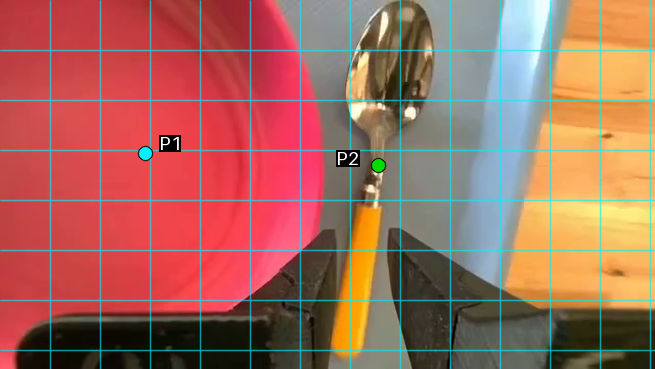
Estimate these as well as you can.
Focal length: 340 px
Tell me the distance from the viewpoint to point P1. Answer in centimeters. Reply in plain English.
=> It's 16.4 centimeters away.
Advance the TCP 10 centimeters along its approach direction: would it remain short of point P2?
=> No.
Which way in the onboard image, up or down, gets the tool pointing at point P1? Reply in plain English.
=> Direction: up.
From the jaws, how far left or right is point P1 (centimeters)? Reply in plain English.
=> From here, 10.4 centimeters to the left.
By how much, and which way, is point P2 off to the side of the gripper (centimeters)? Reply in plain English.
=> 1.3 centimeters to the right to line up with point P2.
